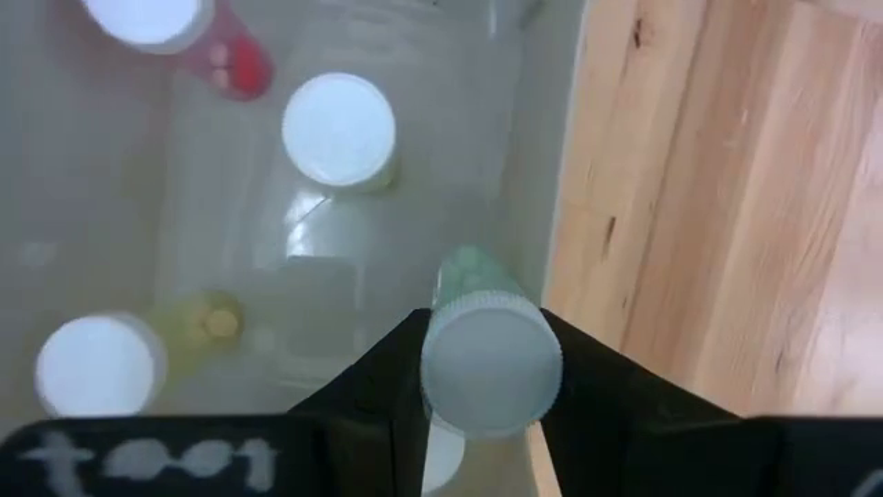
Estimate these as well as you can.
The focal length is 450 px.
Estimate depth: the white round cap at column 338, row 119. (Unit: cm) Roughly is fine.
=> 10 cm.
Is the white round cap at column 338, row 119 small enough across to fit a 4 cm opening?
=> Yes.
